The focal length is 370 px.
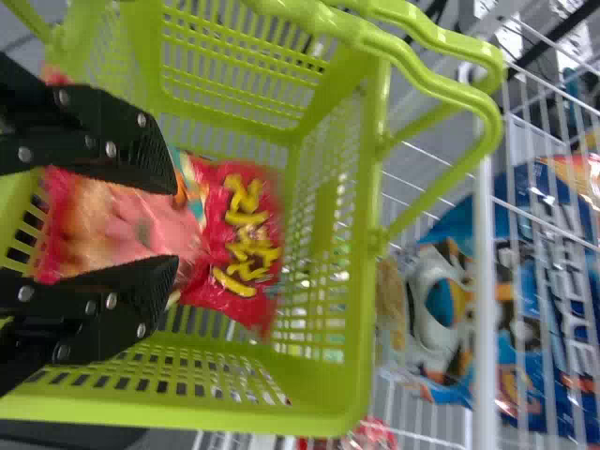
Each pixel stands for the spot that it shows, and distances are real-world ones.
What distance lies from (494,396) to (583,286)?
20.3cm

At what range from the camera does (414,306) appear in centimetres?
43.6

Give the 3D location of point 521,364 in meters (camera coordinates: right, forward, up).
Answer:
(0.199, 0.335, -0.130)

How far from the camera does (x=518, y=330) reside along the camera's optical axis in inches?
13.62

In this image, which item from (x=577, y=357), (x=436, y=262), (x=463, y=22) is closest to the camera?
(x=577, y=357)

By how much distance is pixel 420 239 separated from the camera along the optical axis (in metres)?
0.495

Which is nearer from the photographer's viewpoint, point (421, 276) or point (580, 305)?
point (580, 305)

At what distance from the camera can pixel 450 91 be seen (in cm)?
18.7

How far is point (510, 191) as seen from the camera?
0.393 m

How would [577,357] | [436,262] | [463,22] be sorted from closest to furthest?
[577,357] < [436,262] < [463,22]

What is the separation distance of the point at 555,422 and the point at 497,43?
8.193ft

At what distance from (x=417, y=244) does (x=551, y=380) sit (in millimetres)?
209

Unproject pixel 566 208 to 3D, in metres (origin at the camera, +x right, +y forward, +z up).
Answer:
(0.259, 0.361, 0.014)

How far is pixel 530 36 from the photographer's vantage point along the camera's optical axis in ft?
8.126

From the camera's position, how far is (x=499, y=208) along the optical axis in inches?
15.72

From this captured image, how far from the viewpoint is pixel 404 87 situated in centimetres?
180.6

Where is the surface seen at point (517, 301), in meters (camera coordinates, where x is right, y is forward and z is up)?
(0.207, 0.357, -0.077)

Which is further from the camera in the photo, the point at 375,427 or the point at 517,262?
the point at 375,427

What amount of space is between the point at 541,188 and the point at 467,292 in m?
0.130

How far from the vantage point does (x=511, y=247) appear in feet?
1.246

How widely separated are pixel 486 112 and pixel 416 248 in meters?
0.301

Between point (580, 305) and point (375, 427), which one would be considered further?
point (375, 427)

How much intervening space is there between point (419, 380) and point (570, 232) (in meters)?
0.222
